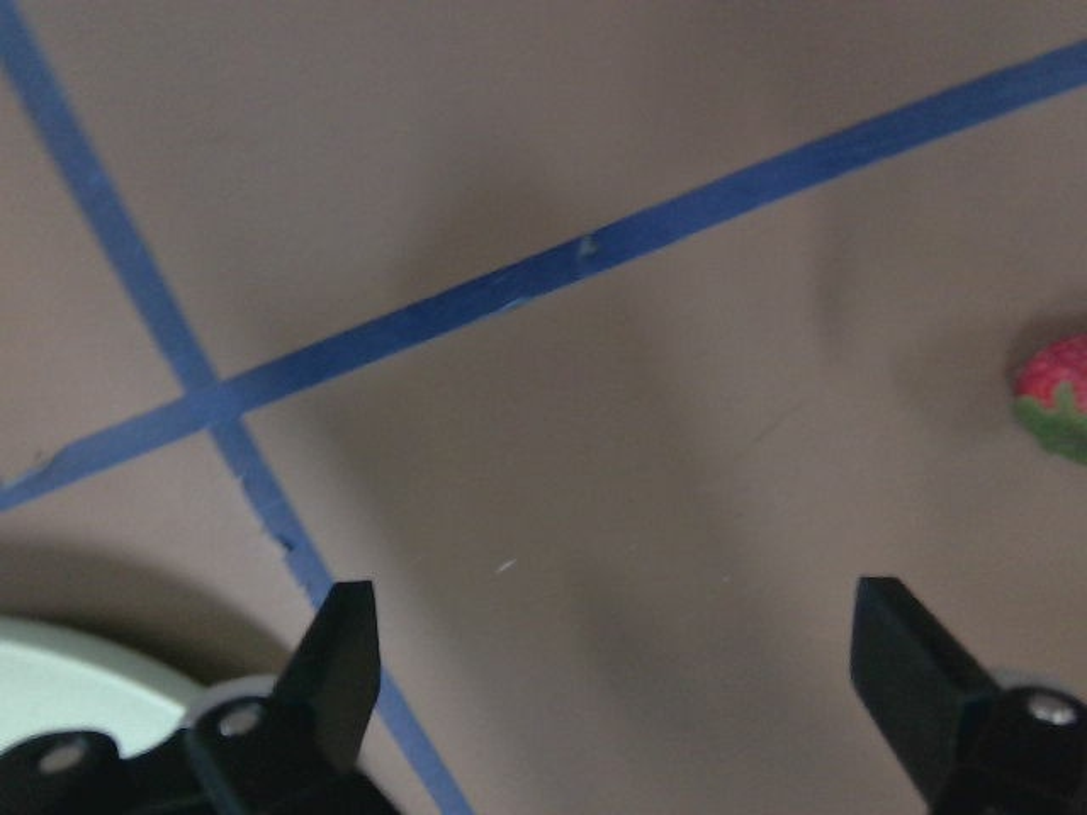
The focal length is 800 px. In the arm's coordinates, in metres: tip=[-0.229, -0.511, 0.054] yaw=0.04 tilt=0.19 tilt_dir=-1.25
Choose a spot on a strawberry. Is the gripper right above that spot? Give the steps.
Strawberry: pixel (1055, 394)
Spot straight below the gripper: (592, 471)
Gap right in the image ≈ 0.108 m
Gap up in the image ≈ 0.027 m
Image right, in the arm's axes = (cos(yaw), sin(yaw)) = (cos(0.04), sin(0.04)) = (0.999, 0.040)
Image up, in the arm's axes = (-sin(yaw), cos(yaw)) = (-0.040, 0.999)
Move = gap right × image right + gap up × image up = 0.108 × (0.999, 0.040) + 0.027 × (-0.040, 0.999) = (0.107, 0.031) m
New position = tip + move = (-0.229, -0.511) + (0.107, 0.031) = (-0.122, -0.480) m
Distance to move = √(0.107² + 0.031²) = 0.111 m
Lined up (within 0.02 m)? 0.111 ≥ 0.02, so no
